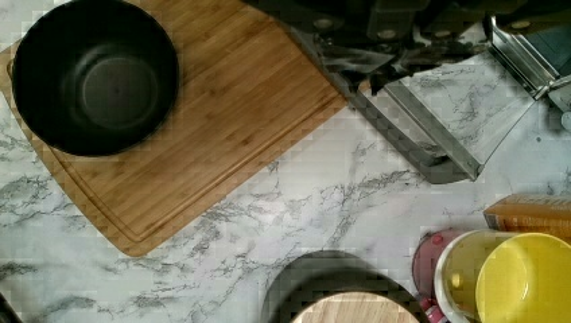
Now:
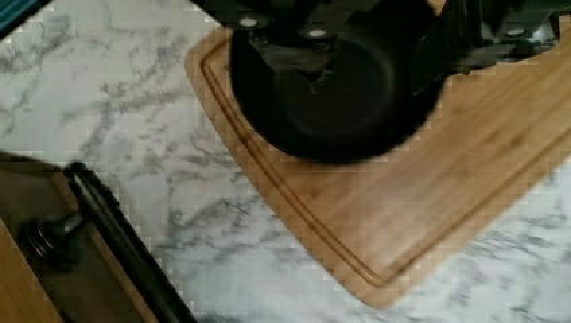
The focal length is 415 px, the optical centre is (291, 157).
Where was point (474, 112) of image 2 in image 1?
[220, 117]
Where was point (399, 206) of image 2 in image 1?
[158, 185]
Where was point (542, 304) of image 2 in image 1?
[255, 252]
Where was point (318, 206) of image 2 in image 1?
[97, 184]
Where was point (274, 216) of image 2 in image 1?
[63, 191]
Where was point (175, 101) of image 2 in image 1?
out of view
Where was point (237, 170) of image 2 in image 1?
[36, 154]
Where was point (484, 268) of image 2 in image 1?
[219, 228]
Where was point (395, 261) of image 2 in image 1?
[151, 224]
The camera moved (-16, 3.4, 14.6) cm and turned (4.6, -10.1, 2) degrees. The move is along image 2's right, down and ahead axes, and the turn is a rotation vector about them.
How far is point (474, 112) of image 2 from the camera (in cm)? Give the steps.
In image 1: (220, 117)
Lens distortion: small
Without the rotation = (220, 117) rotated by (-4.6, 10.1, -2) degrees = (293, 152)
Shift in x = 293 - 474 = -181 px
Pixels from centre = 293 - 291 = 2 px
Depth = (focal length * move right - pixels from centre * move ahead) / shift = (415 * (-16) - 2 * 14.6) / (-181) = (-6640 - 29.2) / (-181) = -6669.2 / (-181) = 36.8 cm
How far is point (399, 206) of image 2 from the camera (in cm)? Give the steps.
In image 1: (158, 185)
Lens distortion: small
Without the rotation = (158, 185) rotated by (-4.6, 10.1, -2) degrees = (236, 220)
Shift in x = 236 - 399 = -163 px
Pixels from centre = 236 - 291 = -55 px
Depth = (focal length * move right - pixels from centre * move ahead) / shift = (415 * (-16) - (-55) * 14.6) / (-163) = (-6640 - (-803)) / (-163) = -5837 / (-163) = 35.8 cm
